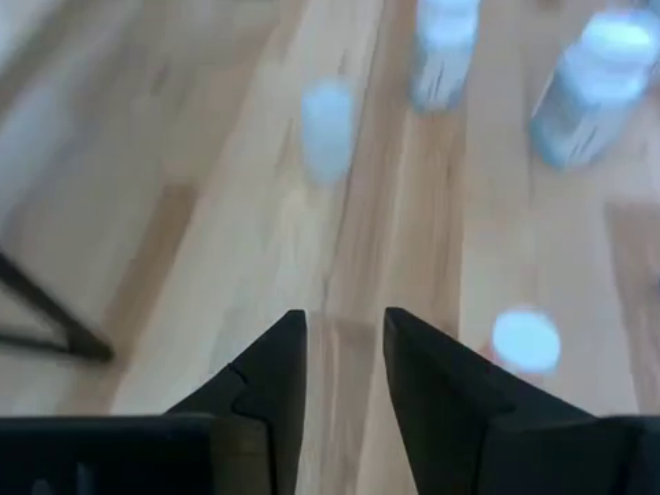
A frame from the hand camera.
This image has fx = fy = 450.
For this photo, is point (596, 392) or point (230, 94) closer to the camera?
Point (596, 392).
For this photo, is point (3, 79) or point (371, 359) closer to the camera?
Point (371, 359).
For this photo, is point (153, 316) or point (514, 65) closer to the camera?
Point (153, 316).
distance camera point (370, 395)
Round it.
0.23 metres.
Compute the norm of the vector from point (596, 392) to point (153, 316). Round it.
0.24 metres.
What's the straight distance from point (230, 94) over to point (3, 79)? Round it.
0.22 metres.
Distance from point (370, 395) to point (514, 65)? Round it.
0.30 metres.
